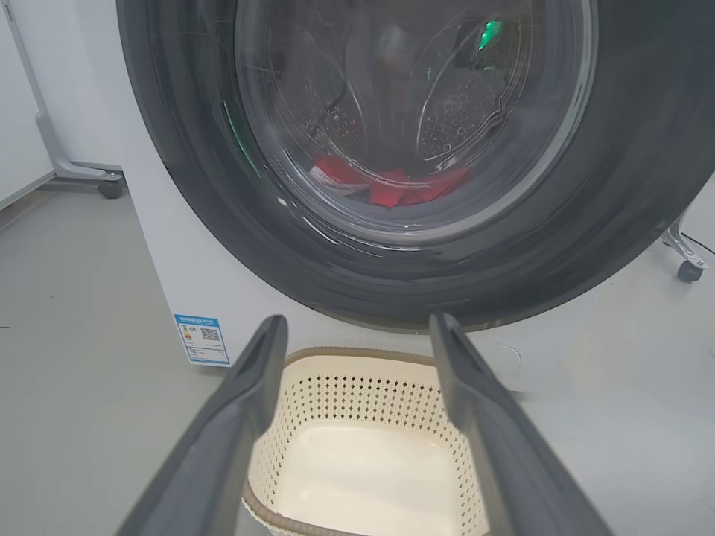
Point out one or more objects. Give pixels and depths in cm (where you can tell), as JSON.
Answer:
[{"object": "washing machine door", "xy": [658, 185]}, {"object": "caster", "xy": [687, 268], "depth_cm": 87.6}, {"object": "white washing machine", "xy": [188, 283], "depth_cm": 45.3}, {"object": "wheeled stand leg", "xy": [100, 178]}, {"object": "red clothes", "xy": [398, 185], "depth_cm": 39.3}]

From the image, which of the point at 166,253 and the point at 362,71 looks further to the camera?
the point at 166,253

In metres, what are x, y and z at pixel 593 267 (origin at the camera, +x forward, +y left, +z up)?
(0.304, -0.196, 0.000)

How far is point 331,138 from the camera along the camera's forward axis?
0.38 m

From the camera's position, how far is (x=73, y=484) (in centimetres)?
42.3

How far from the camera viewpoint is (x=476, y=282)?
342 mm

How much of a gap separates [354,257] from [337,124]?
0.450 feet

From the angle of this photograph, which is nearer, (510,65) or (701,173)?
(701,173)

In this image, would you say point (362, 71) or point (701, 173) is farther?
point (362, 71)

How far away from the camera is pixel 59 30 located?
2.157 ft

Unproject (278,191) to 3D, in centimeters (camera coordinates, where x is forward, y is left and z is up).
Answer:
(34.4, 7.4, 7.2)

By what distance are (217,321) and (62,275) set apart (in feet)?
1.47

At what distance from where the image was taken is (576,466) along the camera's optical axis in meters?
0.49

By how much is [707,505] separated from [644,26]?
0.59 metres

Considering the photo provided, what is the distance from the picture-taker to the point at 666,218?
0.27 meters

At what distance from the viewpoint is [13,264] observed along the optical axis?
711 millimetres

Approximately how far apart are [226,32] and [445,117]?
211 millimetres

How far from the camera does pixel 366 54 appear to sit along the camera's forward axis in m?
0.33
